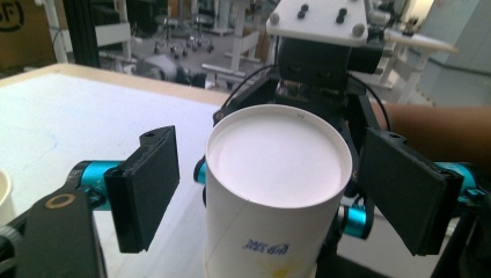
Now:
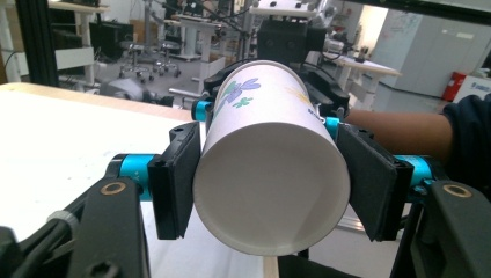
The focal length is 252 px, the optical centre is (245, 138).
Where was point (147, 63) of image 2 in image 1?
[181, 37]
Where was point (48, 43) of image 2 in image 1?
[88, 22]
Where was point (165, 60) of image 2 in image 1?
[198, 35]
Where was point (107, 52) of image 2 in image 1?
[142, 27]
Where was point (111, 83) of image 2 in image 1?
[147, 60]
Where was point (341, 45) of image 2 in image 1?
[387, 18]
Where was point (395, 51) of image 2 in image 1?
[451, 22]
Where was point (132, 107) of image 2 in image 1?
[167, 89]
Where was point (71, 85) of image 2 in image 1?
[110, 60]
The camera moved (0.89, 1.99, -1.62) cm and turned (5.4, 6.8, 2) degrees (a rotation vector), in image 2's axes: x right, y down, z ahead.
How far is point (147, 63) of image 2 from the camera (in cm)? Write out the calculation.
Match in image 1: (181, 37)
Lens distortion: small
With the camera's turn undone = (181, 37) rotated by (-5.4, -6.8, -2) degrees = (148, 63)
Disparity in x = 148 − 147 = 1 px, too small to triangulate
Depth ≈ 375.5 cm
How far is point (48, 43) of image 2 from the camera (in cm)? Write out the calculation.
Match in image 1: (88, 22)
Lens distortion: small
With the camera's turn undone = (88, 22) rotated by (-5.4, -6.8, -2) degrees = (46, 47)
Disparity in y = 47 − 43 = 4 px, too small to triangulate
Depth ≈ 110.4 cm
